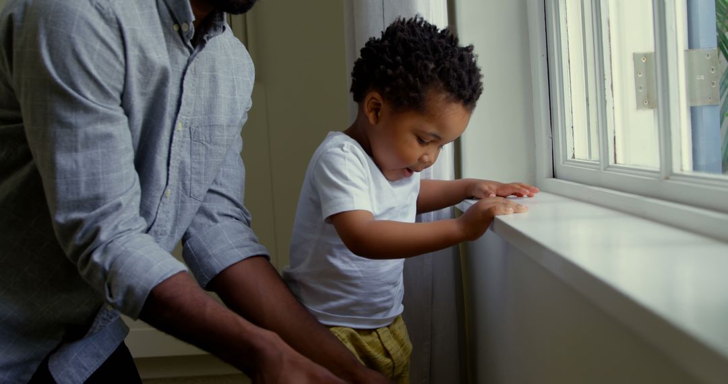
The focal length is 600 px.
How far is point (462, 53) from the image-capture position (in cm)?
113

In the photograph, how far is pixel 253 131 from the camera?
2504mm

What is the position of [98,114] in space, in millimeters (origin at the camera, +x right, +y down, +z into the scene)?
(-328, -95, 738)

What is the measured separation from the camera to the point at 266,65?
8.17ft

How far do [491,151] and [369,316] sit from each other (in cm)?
54

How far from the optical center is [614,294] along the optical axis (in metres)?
0.50

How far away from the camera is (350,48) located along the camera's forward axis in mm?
1509

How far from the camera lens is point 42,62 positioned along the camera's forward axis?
709 millimetres

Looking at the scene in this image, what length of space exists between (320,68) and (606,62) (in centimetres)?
150

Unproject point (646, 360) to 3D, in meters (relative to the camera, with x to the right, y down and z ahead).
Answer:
(0.28, 0.16, 0.58)

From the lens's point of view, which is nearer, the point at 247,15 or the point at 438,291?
the point at 438,291

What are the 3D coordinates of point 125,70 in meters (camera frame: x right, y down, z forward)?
(-0.32, -0.16, 0.80)

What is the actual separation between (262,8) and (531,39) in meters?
1.36

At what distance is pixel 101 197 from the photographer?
737 millimetres

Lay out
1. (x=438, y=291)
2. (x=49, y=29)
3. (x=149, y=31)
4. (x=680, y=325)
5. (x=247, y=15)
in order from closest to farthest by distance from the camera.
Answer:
(x=680, y=325) < (x=49, y=29) < (x=149, y=31) < (x=438, y=291) < (x=247, y=15)

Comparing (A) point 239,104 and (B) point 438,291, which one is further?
(B) point 438,291

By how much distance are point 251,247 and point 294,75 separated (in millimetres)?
1580

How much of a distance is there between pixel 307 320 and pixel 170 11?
20.7 inches

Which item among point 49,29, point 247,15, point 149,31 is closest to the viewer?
point 49,29

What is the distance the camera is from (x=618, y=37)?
44.7 inches

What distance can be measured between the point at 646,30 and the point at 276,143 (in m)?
1.72

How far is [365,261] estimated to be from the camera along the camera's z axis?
1172mm

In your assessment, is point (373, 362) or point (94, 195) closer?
point (94, 195)
